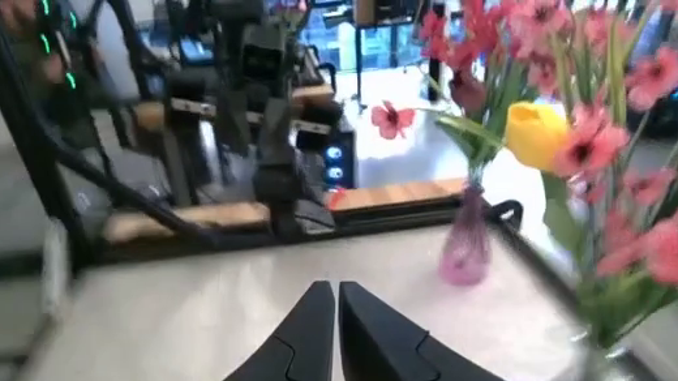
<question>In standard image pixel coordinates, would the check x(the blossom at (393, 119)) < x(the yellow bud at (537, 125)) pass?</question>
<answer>yes</answer>
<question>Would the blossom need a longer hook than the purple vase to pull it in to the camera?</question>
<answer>no</answer>
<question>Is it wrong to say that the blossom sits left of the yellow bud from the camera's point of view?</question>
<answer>no</answer>
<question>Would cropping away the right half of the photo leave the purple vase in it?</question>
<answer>no</answer>
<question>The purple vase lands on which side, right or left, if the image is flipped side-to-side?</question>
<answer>left</answer>
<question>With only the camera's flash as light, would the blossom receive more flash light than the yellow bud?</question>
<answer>no</answer>
